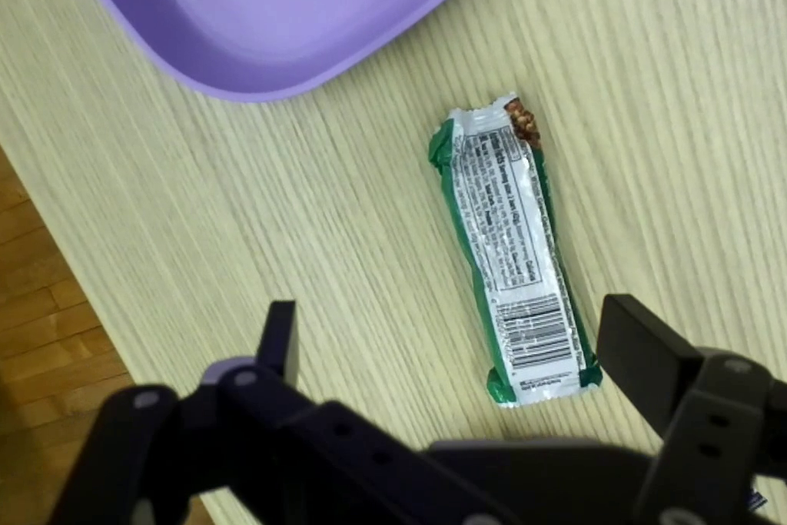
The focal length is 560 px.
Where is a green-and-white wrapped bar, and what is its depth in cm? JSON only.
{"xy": [516, 254], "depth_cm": 22.7}
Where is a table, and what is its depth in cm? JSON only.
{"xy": [322, 232], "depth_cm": 26.7}
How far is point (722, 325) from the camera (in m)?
0.246
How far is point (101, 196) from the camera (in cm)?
28.3
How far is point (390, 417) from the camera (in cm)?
29.0
